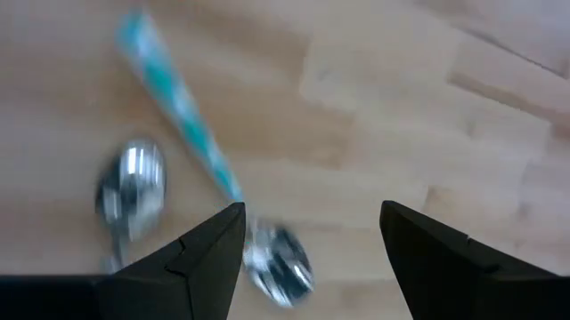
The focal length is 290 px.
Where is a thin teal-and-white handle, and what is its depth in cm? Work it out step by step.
Location: (143, 48)
Opposite edges: (126, 16), (214, 181)
Size in the image = sqrt((214 - 126)^2 + (181 - 16)^2) = 187 px
Physical size ≈ 10.3 cm
Depth = focal length * physical size / size in the image = 290 * 10.3 / 187 = 16.0 cm
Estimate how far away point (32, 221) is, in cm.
15.4
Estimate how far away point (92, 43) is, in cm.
14.9
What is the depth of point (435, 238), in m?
0.074
